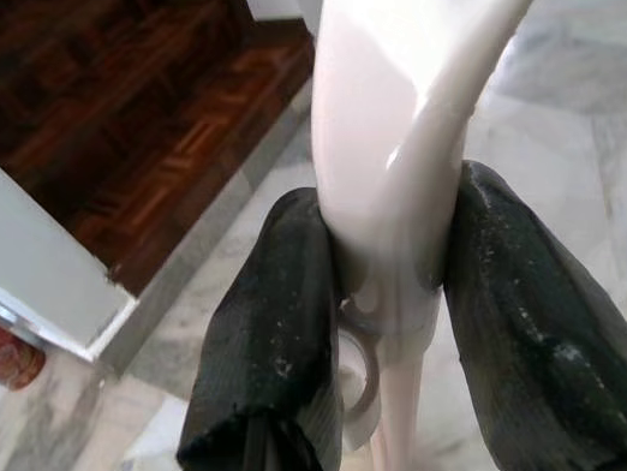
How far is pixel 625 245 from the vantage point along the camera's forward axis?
0.914 metres

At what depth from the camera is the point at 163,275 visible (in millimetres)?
1173

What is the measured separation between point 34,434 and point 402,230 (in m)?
1.282

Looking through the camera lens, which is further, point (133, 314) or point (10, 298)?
point (133, 314)

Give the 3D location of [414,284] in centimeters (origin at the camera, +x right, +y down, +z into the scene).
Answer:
(1.7, 0.8, 7.9)

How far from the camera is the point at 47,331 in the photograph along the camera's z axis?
43.88 inches

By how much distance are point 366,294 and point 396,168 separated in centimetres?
2.6

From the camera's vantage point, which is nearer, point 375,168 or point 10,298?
point 375,168

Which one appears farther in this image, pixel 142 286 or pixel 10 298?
pixel 142 286

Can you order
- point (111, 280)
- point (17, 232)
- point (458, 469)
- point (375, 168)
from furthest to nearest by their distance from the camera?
point (111, 280) > point (17, 232) > point (458, 469) > point (375, 168)

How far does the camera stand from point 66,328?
102.8 centimetres

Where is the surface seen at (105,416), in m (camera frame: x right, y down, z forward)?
(-0.446, 0.387, 1.066)

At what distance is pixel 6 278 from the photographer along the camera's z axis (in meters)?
0.925

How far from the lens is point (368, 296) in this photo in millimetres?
80

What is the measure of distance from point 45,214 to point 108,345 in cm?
31.9

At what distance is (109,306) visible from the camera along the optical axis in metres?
1.092

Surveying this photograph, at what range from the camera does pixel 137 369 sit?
1.117 metres

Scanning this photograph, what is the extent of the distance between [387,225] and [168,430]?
3.439ft

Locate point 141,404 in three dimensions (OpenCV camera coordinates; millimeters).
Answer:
(-365, 358, 1054)

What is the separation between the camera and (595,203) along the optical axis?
99.1cm

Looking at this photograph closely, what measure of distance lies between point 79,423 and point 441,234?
1.204 m

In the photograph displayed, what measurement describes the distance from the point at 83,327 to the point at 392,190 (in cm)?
112.5

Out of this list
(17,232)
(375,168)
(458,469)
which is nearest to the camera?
(375,168)
